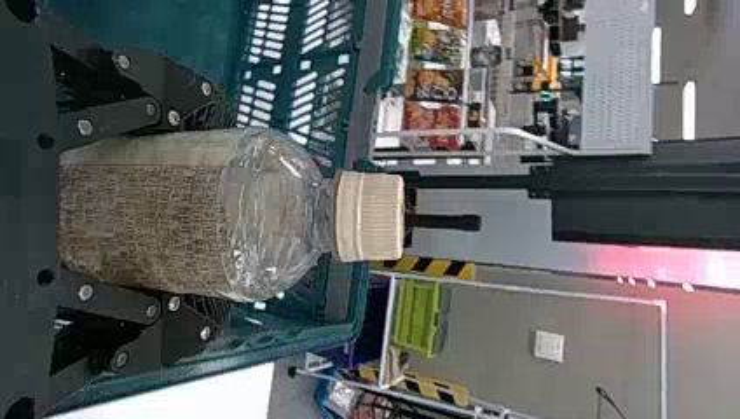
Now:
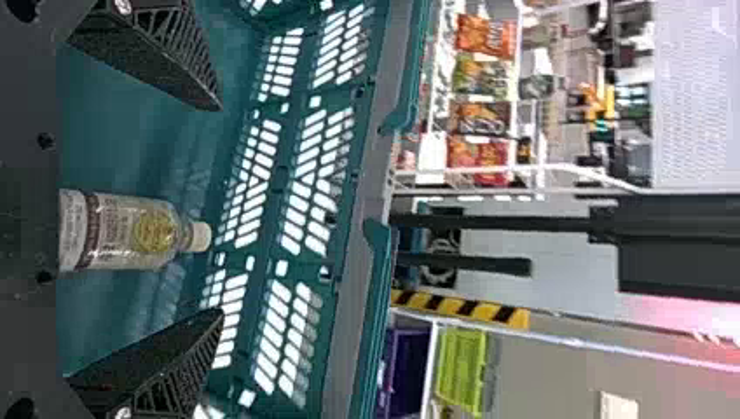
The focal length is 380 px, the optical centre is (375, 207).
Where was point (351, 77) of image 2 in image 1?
[338, 44]
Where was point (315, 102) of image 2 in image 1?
[305, 65]
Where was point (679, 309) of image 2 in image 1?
[600, 257]
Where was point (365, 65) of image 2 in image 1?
[351, 33]
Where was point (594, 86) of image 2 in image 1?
[539, 57]
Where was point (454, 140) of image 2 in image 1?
[411, 105]
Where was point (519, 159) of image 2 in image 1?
[470, 124]
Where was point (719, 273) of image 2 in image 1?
[628, 220]
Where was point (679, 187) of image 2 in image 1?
[602, 149]
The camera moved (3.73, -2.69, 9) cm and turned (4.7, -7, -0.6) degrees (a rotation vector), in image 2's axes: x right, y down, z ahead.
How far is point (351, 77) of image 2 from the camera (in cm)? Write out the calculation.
Match in image 1: (338, 44)
Lens distortion: small
Without the rotation = (338, 44) rotated by (-4.7, 7, 0.6) degrees = (386, 80)
Shift in x = 386 − 351 = 35 px
Pixels from centre = 386 − 375 = 11 px
Depth = (focal length × move right − pixels from centre × move ahead) / shift = (380 × 3.73 − 11 × 9) / 35 = (1417.4 − 99) / 35 = 1318.4 / 35 = 37.7 cm
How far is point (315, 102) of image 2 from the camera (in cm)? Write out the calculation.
Match in image 1: (305, 65)
Lens distortion: small
Without the rotation = (305, 65) rotated by (-4.7, 7, 0.6) degrees = (355, 101)
Shift in x = 355 − 315 = 40 px
Pixels from centre = 355 − 375 = -20 px
Depth = (focal length × move right − pixels from centre × move ahead) / shift = (380 × 3.73 − (-20) × 9) / 40 = (1417.4 − (-180)) / 40 = 1597.4 / 40 = 39.9 cm
